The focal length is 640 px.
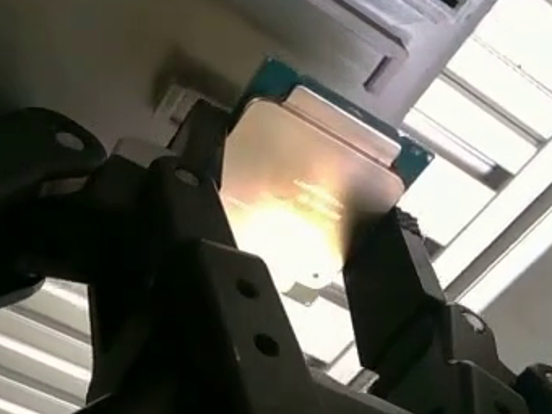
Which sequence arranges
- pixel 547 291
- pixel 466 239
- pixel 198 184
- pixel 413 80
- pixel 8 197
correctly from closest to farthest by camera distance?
pixel 8 197, pixel 198 184, pixel 413 80, pixel 466 239, pixel 547 291

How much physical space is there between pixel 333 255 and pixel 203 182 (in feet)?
0.15

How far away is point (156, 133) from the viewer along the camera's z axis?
0.22 m

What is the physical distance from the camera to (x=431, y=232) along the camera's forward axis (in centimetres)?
25.8

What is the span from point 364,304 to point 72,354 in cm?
19.0

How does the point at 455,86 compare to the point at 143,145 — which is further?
the point at 455,86

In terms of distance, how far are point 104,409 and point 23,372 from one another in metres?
0.25

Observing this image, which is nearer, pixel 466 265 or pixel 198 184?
pixel 198 184

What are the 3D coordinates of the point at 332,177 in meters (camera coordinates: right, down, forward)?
(0.012, -0.006, 0.141)

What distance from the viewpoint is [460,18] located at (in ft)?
0.60

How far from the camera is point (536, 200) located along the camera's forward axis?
0.25m

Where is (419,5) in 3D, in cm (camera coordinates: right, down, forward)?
(4.1, -5.7, 18.3)

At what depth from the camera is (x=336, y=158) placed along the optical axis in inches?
5.49

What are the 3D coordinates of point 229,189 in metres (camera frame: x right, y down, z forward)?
(-0.010, -0.004, 0.140)

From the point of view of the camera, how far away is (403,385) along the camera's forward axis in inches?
4.47

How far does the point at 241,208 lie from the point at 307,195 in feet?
0.05

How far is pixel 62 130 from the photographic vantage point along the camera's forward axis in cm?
11.2

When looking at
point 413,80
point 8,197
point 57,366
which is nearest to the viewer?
point 8,197

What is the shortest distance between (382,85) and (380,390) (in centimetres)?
11.5

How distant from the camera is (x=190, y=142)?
129mm

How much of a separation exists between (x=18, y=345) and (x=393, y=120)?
191mm

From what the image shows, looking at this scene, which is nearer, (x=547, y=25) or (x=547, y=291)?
(x=547, y=25)

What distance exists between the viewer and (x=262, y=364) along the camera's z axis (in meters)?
0.07
